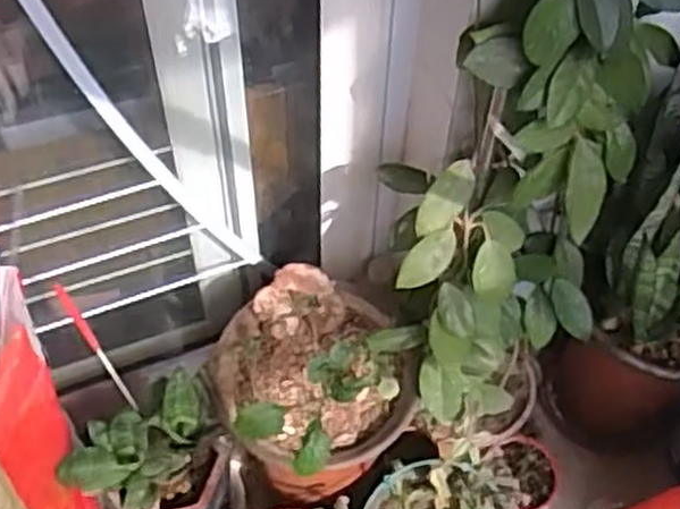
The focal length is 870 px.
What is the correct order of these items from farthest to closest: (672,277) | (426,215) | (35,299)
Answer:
(35,299) → (672,277) → (426,215)

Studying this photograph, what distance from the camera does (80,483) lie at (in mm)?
948

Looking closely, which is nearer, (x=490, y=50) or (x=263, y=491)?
(x=490, y=50)

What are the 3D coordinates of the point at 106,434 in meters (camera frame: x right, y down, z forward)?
(-0.259, 0.200, 0.997)

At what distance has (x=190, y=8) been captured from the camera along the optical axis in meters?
0.824

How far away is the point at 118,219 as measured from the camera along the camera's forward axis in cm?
104.2

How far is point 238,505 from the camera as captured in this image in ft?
3.868

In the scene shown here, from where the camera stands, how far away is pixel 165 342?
4.149 feet

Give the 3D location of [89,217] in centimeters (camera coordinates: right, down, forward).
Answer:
(-28.2, -4.3, 100.6)

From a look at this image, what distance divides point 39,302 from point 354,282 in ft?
1.323

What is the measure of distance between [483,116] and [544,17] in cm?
12.3

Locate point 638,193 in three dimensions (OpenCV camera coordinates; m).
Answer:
(0.339, -0.070, 0.965)

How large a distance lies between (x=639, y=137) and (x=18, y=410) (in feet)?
2.287

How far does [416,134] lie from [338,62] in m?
0.123

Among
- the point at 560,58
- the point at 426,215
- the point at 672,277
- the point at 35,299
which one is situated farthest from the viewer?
the point at 35,299

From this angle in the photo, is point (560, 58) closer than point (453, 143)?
Yes

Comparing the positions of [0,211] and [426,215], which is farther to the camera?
[0,211]

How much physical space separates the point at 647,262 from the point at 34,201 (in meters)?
0.644

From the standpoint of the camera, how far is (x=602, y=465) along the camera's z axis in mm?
1257

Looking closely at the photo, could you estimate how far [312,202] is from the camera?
110.1cm

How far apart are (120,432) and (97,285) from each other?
8.72 inches

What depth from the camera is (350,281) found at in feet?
3.951

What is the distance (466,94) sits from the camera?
85.0 centimetres
